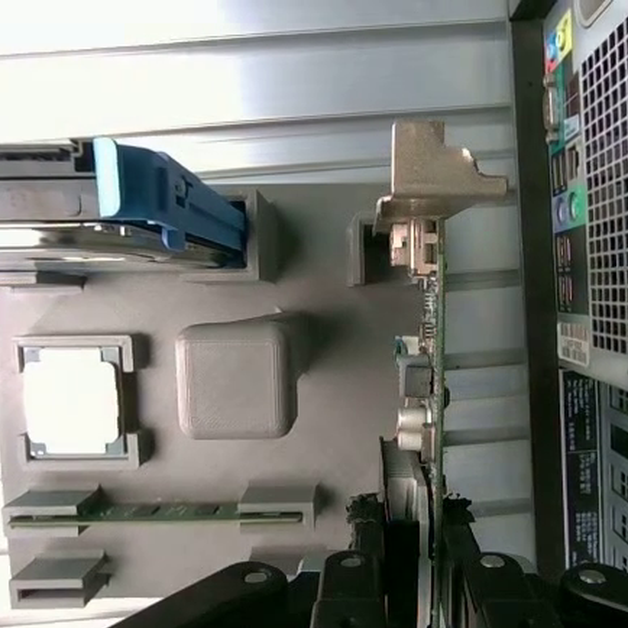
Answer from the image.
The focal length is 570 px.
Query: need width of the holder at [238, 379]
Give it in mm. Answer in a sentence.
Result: The holder at [238, 379] has a width of 29 mm.
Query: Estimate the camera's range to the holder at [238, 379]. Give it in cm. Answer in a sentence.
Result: The range from the camera to the holder at [238, 379] is 14.1 cm.
